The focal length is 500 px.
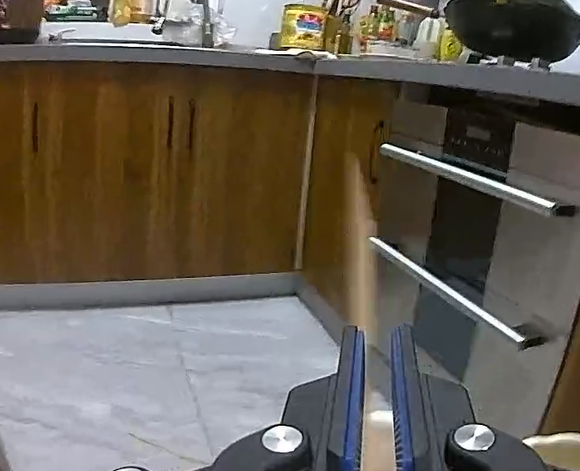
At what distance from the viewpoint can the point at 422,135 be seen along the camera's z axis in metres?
0.970

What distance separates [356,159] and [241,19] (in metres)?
0.973

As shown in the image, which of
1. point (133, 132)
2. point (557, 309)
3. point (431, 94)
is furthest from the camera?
point (133, 132)

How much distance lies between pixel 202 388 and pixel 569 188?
0.947m

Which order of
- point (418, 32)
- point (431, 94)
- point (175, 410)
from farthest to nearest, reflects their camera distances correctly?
point (418, 32), point (175, 410), point (431, 94)

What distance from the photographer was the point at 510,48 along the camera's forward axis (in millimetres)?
1002

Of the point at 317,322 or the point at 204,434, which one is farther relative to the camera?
the point at 317,322

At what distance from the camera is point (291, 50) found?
5.073ft

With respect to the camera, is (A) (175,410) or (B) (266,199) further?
(B) (266,199)

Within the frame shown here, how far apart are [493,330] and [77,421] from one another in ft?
2.933

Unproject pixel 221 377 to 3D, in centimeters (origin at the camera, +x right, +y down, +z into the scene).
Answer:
(-18.1, 36.0, 123.2)

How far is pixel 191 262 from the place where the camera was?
154.2cm

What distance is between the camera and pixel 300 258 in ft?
5.427

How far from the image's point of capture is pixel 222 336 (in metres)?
1.424

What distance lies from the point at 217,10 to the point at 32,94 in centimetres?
90.0

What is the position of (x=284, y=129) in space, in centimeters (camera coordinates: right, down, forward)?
(-2.0, -32.1, 149.9)

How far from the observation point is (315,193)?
1.502 metres

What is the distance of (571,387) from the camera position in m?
0.619

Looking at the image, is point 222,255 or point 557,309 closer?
point 557,309

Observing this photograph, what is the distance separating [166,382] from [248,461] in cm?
119.8

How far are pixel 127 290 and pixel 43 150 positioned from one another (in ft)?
1.635

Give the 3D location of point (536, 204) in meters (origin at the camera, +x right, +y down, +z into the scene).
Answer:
(0.339, -0.042, 0.627)

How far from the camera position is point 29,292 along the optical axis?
4.585 feet
